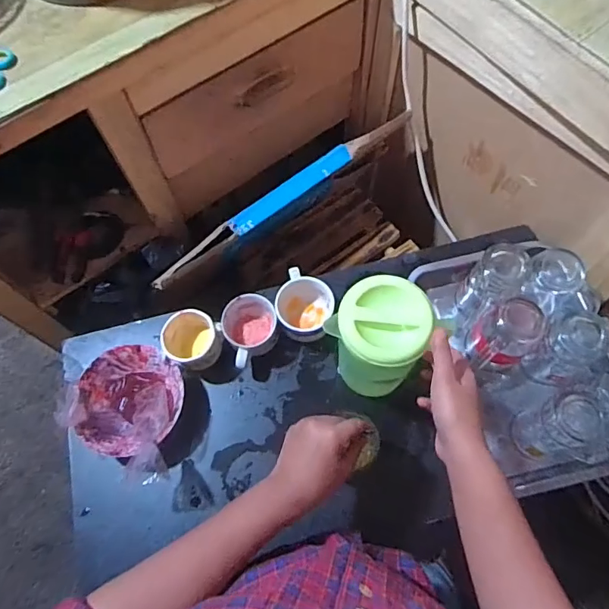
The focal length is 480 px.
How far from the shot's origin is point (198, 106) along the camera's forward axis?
0.748 metres

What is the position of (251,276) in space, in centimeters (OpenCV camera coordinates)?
(-10.7, -5.5, 96.8)

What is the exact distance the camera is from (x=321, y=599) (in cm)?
34.2

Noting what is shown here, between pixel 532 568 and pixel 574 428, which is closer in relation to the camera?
pixel 532 568

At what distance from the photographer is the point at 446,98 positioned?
823mm

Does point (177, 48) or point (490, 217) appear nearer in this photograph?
point (177, 48)

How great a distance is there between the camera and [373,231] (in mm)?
983

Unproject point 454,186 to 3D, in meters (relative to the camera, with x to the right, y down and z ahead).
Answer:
(0.290, -0.228, 0.938)

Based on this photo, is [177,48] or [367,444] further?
[177,48]

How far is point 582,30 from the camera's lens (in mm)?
582

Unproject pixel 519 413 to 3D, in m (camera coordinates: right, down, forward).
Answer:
(0.305, 0.155, 0.686)

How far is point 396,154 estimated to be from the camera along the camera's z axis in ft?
3.384

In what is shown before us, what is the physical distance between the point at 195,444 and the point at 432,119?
2.248 ft

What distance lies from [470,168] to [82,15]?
25.89 inches

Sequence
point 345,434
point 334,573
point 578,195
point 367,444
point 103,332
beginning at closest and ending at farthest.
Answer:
point 334,573, point 345,434, point 367,444, point 578,195, point 103,332

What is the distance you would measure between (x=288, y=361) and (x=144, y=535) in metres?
0.316

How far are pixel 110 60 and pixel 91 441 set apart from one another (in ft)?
1.635

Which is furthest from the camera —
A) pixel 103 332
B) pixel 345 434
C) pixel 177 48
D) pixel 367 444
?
pixel 103 332

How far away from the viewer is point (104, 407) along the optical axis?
2.339 feet

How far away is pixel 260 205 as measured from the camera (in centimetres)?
77.3

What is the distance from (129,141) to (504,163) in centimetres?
60.0

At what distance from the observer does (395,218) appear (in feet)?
3.587

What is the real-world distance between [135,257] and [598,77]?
2.206ft
